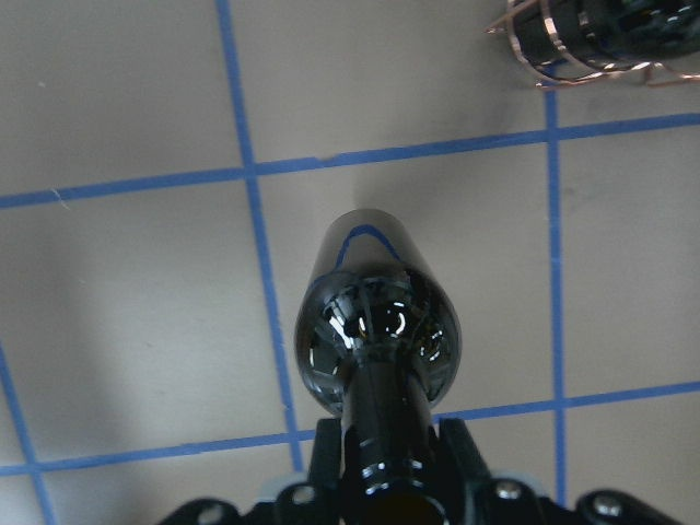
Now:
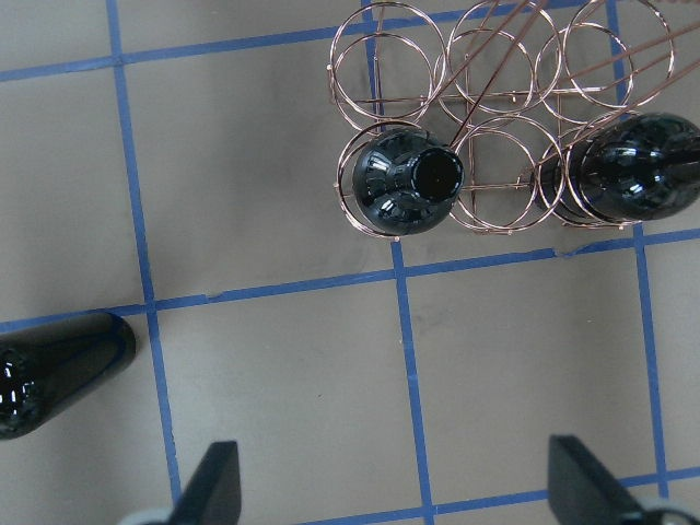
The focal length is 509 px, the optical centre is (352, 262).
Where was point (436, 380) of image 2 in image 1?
[582, 262]
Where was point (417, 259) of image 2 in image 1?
[574, 118]
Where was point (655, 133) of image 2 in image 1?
out of view
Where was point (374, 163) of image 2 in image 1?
out of view
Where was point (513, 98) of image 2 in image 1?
out of view
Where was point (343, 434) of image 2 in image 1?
[474, 324]
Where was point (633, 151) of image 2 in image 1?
out of view
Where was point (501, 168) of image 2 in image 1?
out of view
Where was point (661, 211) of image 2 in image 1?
out of view
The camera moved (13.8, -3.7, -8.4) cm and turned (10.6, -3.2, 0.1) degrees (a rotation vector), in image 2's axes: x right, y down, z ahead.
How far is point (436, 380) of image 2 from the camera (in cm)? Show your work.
Same point in image 1: (582, 262)
Lens distortion: small
With the camera's turn undone = (582, 262) rotated by (-10.6, 3.2, -0.1) degrees = (622, 358)
Shift in x = 622 - 436 = 186 px
Pixels from centre = 622 - 352 = 270 px
Depth = (focal length · move right - pixels from centre · move ahead) / shift = (509 · 13.8 - 270 · (-8.4)) / 186 = (7024.2 - (-2268)) / 186 = 9292.2 / 186 = 50.0 cm
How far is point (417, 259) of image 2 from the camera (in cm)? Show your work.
Same point in image 1: (574, 118)
Lens distortion: small
With the camera's turn undone = (574, 118) rotated by (-10.6, 3.2, -0.1) degrees = (600, 213)
Shift in x = 600 - 417 = 183 px
Pixels from centre = 600 - 352 = 248 px
Depth = (focal length · move right - pixels from centre · move ahead) / shift = (509 · 13.8 - 248 · (-8.4)) / 183 = (7024.2 - (-2083.2)) / 183 = 9107.4 / 183 = 49.8 cm
